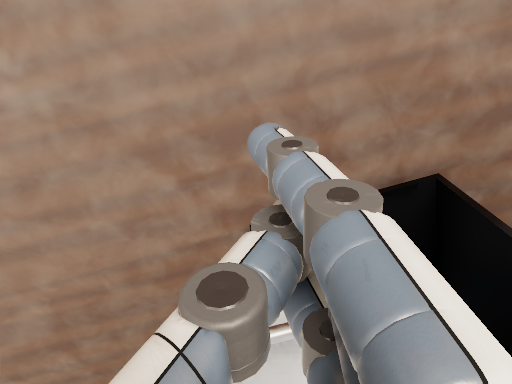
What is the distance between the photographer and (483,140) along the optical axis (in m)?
0.404

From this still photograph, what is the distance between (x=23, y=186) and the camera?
0.384 m

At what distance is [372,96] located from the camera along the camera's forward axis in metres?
0.369

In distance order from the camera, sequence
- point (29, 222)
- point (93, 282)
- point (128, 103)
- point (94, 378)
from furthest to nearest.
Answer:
point (94, 378) > point (93, 282) > point (29, 222) > point (128, 103)

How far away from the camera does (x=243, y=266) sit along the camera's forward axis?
0.296 feet

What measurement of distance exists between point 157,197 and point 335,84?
0.236m

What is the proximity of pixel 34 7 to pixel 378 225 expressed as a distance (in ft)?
1.209

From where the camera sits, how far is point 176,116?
362 millimetres

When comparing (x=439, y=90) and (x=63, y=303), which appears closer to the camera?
(x=439, y=90)

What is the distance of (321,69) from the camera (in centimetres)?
35.1

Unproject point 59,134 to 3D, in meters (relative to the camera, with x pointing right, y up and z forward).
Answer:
(-0.206, 0.060, 0.361)

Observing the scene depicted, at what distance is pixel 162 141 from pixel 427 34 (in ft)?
0.962

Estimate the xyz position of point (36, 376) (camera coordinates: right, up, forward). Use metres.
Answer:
(-0.338, -0.284, 0.530)

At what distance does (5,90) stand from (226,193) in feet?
0.801

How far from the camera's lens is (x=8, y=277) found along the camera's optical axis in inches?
17.31

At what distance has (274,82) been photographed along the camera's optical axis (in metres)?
0.354

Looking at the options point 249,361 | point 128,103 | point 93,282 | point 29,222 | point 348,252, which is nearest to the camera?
point 348,252

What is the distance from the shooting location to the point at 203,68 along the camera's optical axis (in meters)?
0.342

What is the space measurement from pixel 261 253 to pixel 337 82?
0.306 meters

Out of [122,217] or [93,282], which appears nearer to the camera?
[122,217]

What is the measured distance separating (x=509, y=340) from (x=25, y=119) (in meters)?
0.543

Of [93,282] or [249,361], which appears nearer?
[249,361]

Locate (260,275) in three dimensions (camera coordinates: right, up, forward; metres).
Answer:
(0.001, -0.022, 0.089)
